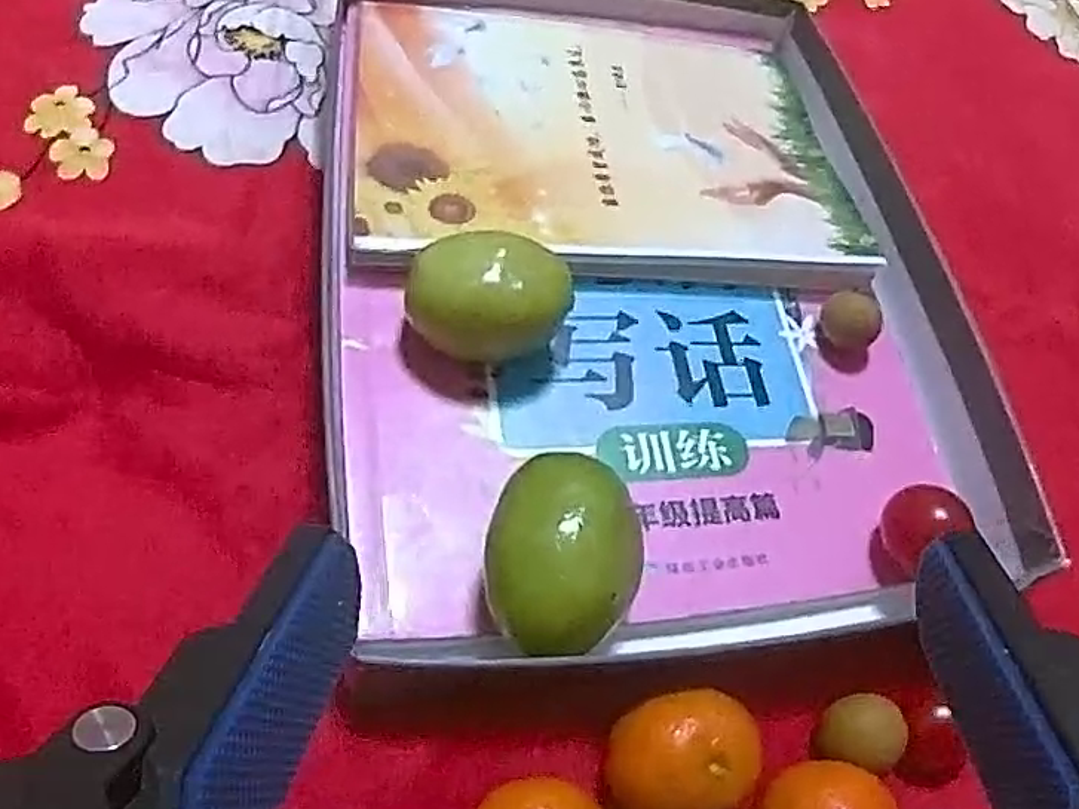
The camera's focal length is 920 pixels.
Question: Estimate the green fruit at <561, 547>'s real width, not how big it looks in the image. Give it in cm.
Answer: about 4.0 cm

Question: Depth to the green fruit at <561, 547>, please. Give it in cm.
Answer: about 21.9 cm

